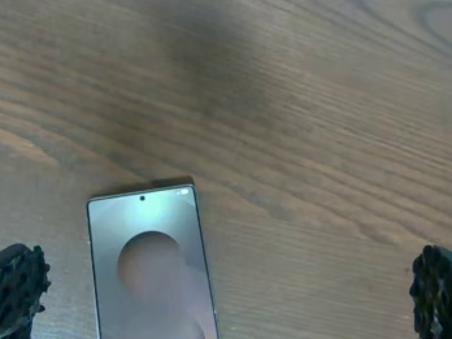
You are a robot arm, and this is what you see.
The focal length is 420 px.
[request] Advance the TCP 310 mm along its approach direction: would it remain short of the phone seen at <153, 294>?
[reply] No
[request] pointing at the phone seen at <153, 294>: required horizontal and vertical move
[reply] Left by 51 mm, down by 156 mm
